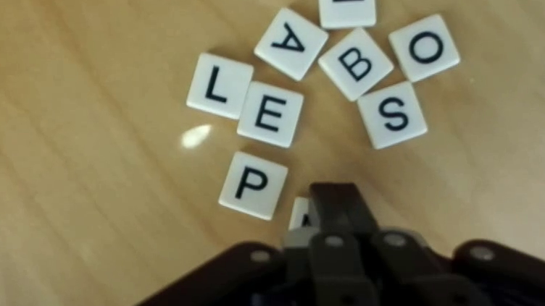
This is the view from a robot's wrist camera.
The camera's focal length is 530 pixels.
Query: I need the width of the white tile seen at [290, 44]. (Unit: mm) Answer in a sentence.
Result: The width of the white tile seen at [290, 44] is 18 mm.
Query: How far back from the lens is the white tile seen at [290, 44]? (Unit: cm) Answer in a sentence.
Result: The distance from the camera to the white tile seen at [290, 44] is 17.7 cm.
